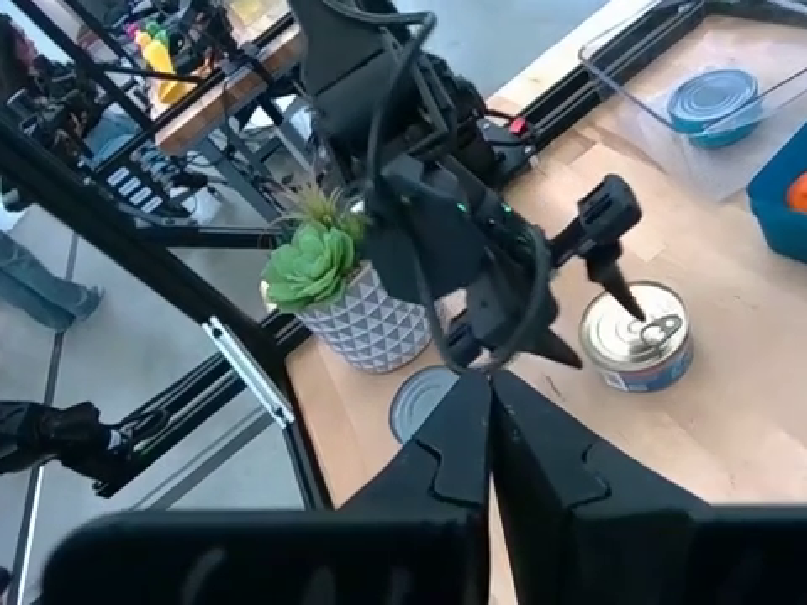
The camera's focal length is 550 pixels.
Would pulling the can at [639, 352] to the left bring it closer to the centre of the photo? Format: JSON
=> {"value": "yes"}
Trimming the image upward from its lower edge, which of the can at [639, 352] or the lid at [718, 91] is the first to be trimmed off? Format: JSON
=> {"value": "the can"}
